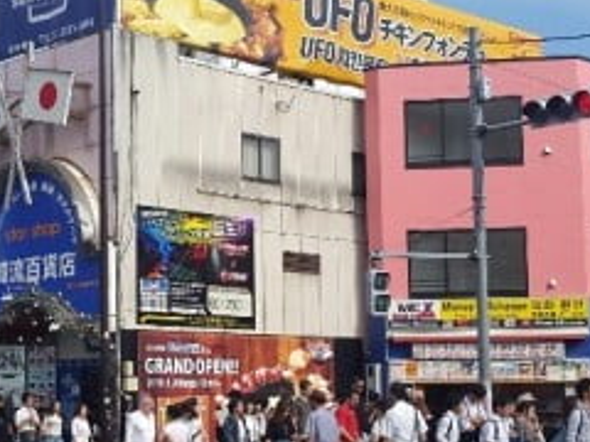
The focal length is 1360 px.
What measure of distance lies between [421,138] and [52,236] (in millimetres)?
9986

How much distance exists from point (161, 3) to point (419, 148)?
7345 millimetres

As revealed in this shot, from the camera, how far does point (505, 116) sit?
3378 centimetres

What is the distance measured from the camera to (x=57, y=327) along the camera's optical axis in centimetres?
2778

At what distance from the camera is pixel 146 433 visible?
64.5ft

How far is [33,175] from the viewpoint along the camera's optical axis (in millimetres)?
30438

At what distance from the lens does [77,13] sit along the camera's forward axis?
32.3 meters

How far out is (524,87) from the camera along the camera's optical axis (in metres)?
33.9

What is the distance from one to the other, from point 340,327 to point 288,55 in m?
7.58

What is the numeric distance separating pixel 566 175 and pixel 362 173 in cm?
508

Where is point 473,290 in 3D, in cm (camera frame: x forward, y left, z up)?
(3352, -427, -170)

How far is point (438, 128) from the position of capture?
113 ft

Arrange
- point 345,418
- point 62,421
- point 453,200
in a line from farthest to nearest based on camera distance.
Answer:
point 453,200, point 62,421, point 345,418

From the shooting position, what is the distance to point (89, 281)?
94.7ft

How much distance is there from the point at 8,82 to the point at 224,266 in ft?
22.1

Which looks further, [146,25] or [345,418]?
[146,25]

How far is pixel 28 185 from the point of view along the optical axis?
3050cm

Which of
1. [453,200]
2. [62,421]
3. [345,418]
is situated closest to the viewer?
[345,418]

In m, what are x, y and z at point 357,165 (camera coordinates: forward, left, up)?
(35.26, -1.58, 1.41)

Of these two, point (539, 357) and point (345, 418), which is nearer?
point (345, 418)

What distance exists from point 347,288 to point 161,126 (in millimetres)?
7024

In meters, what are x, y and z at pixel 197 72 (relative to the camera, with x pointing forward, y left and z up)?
(31.42, 2.24, 3.42)

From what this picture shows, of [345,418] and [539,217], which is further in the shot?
[539,217]
